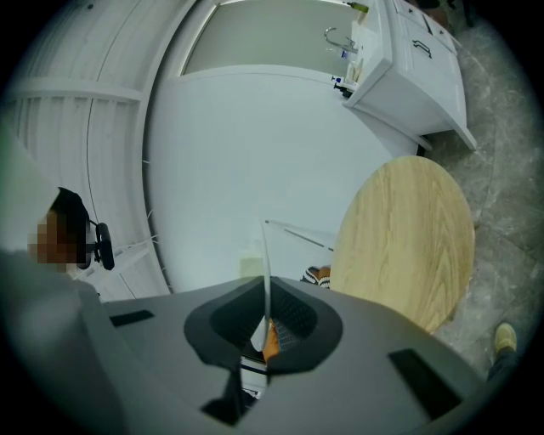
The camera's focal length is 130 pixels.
Would you say pixel 167,167 sits under 100 inches away from the camera?
Answer:
Yes
how far between pixel 245,163 and pixel 216,262
Use inches.
Answer:
45.0 inches
how far away is pixel 271,201 from the camera in this shot
Use inches.
Answer:
39.9 inches
Is the separation between pixel 216,262 and the camera under 40 inches?
Answer:
No
